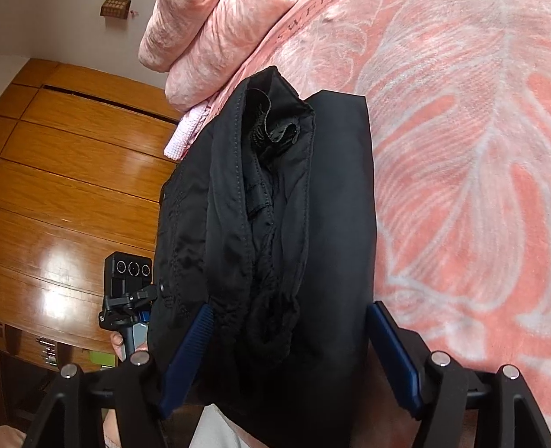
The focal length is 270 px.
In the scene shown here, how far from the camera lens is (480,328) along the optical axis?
0.071m

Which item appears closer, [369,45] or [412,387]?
[412,387]

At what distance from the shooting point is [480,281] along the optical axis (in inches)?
3.04

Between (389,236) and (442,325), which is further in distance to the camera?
(389,236)

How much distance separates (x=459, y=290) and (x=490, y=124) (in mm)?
76

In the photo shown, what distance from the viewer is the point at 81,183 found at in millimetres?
1613

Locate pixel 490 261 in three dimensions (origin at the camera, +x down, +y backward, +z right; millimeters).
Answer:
(13, -76, 81)

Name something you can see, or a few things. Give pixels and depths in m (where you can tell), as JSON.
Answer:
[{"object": "crumpled pink quilt", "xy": [206, 15]}, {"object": "pink leaf-patterned bed", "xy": [504, 150], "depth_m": 0.077}]

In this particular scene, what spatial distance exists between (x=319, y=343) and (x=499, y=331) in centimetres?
7.5

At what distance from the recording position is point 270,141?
0.443 ft

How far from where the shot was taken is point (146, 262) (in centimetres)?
40.7

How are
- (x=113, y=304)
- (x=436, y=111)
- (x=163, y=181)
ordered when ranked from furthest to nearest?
(x=163, y=181) > (x=113, y=304) > (x=436, y=111)

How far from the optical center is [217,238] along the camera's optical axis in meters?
0.122

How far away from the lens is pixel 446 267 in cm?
9.3

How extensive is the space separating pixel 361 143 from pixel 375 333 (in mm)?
98

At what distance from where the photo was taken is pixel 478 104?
0.090 m

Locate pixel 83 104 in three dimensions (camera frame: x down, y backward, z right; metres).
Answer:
(-1.080, -1.709, -1.703)

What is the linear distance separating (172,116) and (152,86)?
42.3 cm
